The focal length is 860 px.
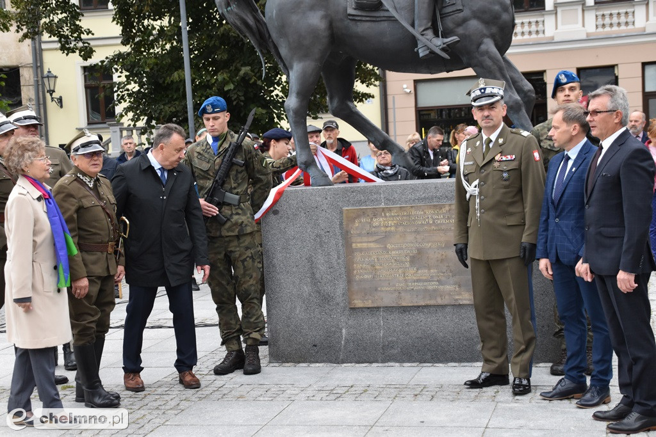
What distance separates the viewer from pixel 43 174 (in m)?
5.70

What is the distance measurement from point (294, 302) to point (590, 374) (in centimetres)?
242

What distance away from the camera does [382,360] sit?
23.2 ft

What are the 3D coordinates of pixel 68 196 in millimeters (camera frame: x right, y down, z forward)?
(-1839, -159, 6098)

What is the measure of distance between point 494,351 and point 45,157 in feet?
11.1

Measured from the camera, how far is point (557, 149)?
670cm

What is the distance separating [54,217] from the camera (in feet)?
18.6

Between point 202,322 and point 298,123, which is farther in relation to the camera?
point 202,322

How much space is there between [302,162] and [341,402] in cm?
231

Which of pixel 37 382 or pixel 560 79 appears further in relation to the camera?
pixel 560 79

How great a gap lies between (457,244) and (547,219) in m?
0.76

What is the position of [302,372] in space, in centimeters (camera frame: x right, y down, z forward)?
(-21, 125, 697)

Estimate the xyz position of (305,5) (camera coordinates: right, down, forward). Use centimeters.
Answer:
(-18, -178, 715)

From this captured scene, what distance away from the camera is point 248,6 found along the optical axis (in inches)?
292

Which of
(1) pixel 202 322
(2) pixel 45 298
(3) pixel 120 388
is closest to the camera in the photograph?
(2) pixel 45 298

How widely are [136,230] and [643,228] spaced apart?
12.1ft

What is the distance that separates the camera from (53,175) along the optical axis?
323 inches

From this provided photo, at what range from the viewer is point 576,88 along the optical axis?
6684 millimetres

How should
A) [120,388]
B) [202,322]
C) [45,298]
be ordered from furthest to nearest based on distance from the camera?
[202,322], [120,388], [45,298]

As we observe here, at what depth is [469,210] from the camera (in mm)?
6172

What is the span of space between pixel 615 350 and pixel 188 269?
3.21 m

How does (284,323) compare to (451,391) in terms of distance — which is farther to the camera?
(284,323)

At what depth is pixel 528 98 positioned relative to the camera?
694 centimetres
